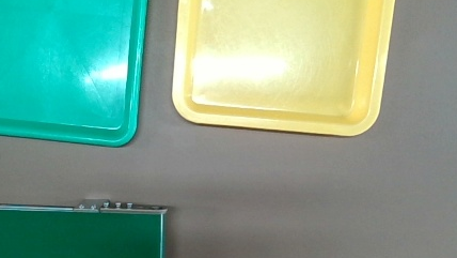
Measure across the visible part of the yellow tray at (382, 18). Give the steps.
True size ≈ 26.8 cm
Edges: (178, 8), (391, 25)
Size in the image = √((391 − 178)² + (25 − 8)²) = 214 px
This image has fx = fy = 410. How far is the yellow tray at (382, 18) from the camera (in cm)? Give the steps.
Distance = focal length × true size / size in the image = 410 × 26.8 / 214 = 51.3 cm
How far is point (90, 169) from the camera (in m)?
0.57
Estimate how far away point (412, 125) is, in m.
0.55
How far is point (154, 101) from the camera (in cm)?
55.6
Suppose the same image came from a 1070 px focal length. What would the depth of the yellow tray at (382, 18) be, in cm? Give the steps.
Distance = focal length × true size / size in the image = 1070 × 26.8 / 214 = 134.0 cm
